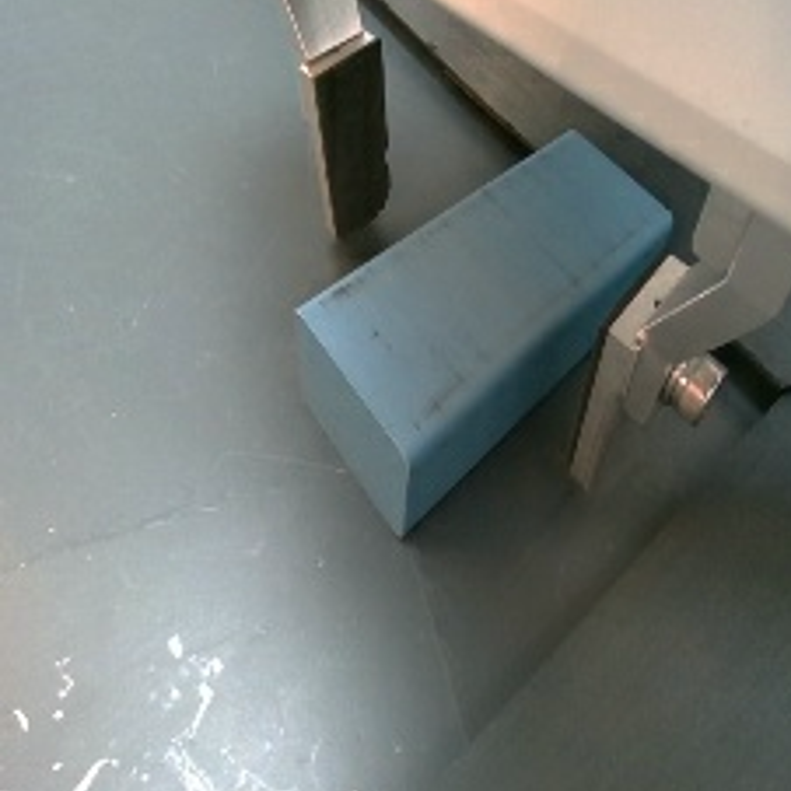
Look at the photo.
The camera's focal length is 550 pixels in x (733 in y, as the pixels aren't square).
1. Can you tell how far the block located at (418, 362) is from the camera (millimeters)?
Approximately 119 millimeters.
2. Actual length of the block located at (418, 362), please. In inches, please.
I'd guess 4.0 inches.
